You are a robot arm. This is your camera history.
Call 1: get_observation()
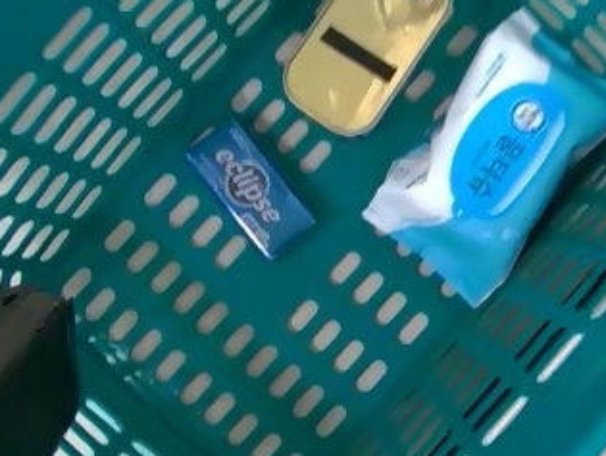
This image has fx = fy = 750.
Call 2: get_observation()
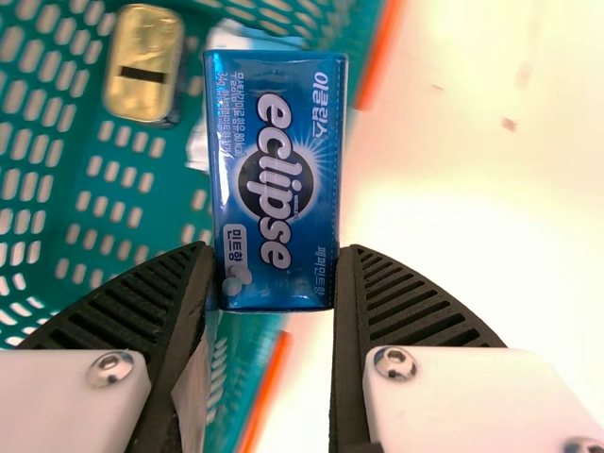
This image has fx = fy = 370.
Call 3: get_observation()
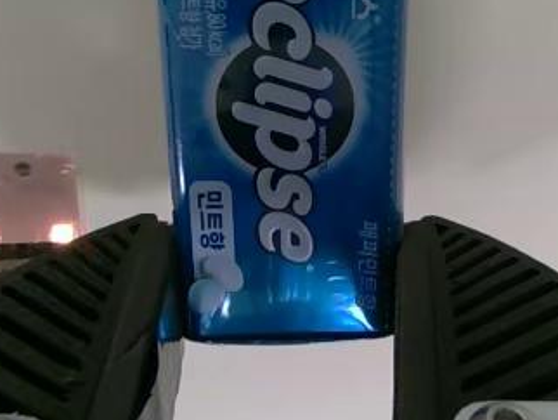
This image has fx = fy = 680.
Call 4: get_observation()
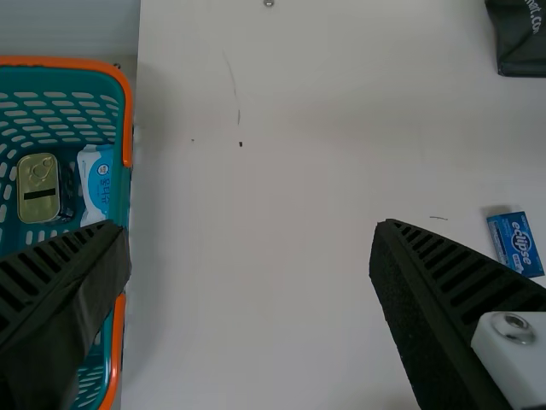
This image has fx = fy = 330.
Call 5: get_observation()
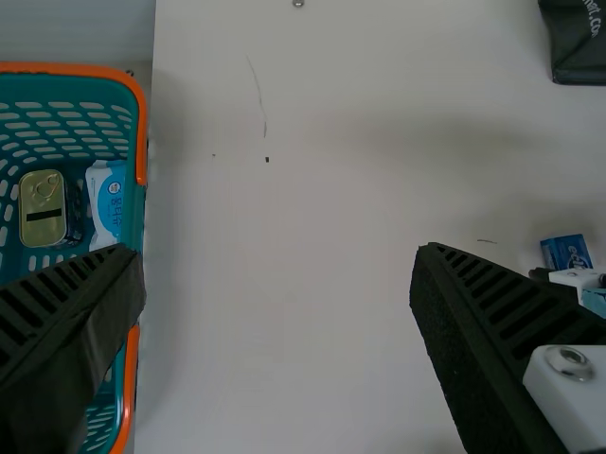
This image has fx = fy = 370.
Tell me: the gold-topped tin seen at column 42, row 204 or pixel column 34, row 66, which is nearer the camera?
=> Pixel column 34, row 66.
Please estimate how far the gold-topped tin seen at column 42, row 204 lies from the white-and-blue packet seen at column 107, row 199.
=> 8.2 centimetres.
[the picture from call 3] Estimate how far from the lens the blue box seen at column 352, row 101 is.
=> 10.7 centimetres.
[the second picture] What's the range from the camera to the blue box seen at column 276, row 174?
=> 10.8 centimetres.
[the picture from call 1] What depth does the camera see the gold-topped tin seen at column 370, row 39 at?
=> 39.6 centimetres.
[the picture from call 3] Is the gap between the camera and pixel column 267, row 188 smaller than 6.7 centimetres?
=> No.
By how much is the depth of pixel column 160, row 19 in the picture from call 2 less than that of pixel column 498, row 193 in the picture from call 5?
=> 9.7 centimetres.
